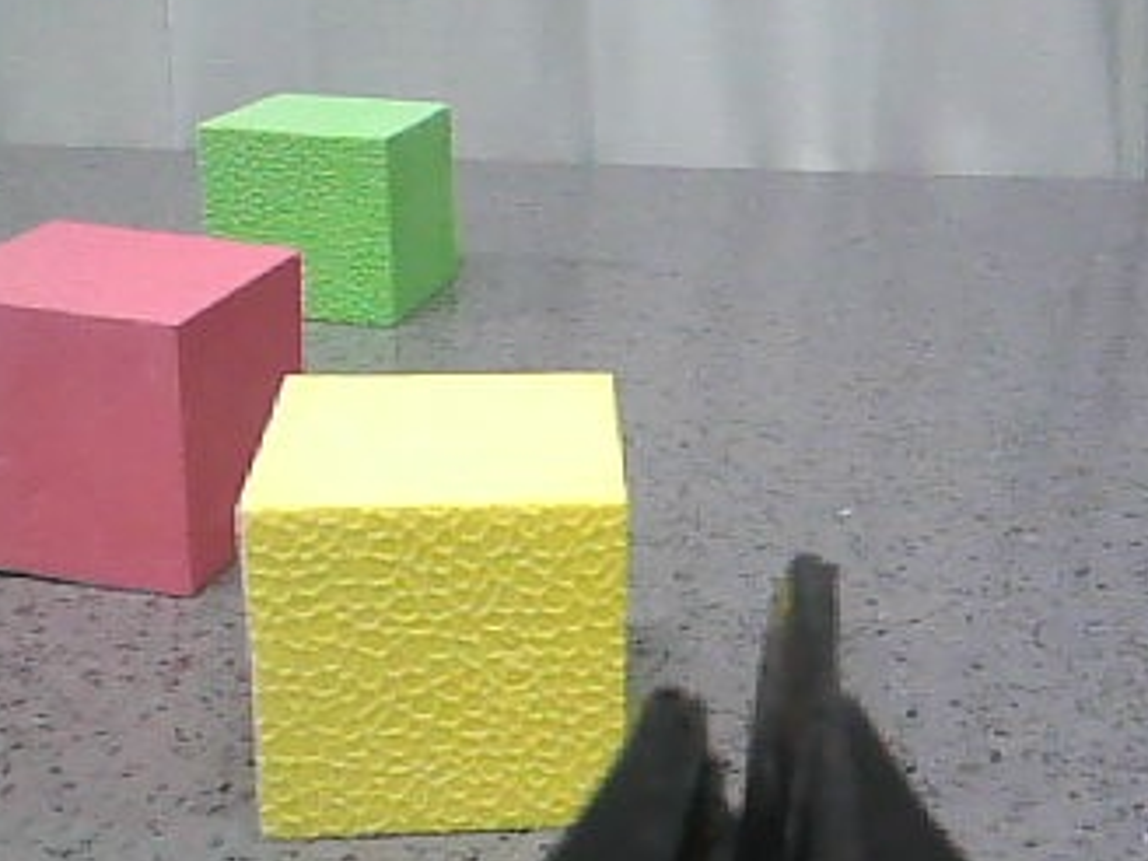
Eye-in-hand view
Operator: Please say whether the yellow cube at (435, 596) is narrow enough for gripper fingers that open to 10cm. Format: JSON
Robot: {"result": true}
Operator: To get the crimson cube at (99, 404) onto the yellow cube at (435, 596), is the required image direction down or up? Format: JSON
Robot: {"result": "down"}
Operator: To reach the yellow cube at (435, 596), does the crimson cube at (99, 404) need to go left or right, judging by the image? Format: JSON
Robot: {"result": "right"}
